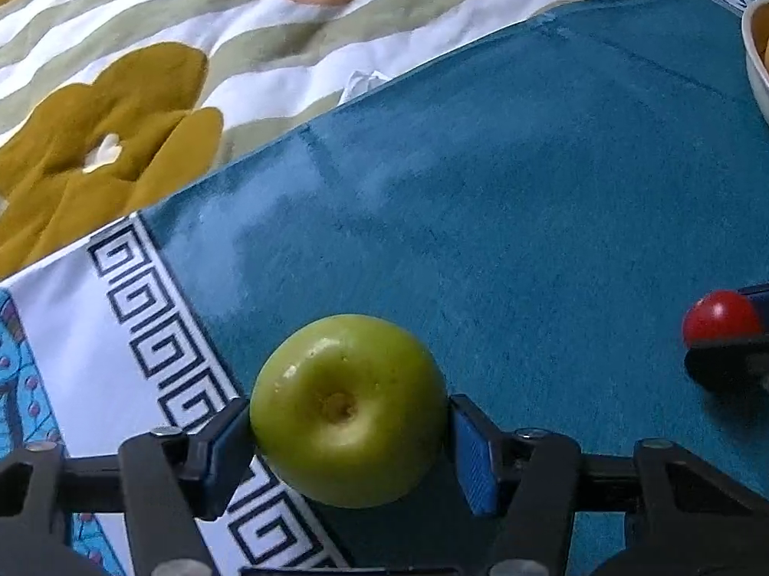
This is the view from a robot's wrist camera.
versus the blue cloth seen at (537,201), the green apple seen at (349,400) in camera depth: closer
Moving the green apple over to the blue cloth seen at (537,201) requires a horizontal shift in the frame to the right.
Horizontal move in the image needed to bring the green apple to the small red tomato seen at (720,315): right.
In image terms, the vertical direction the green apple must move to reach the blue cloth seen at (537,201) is up.
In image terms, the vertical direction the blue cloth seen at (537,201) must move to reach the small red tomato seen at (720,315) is down.
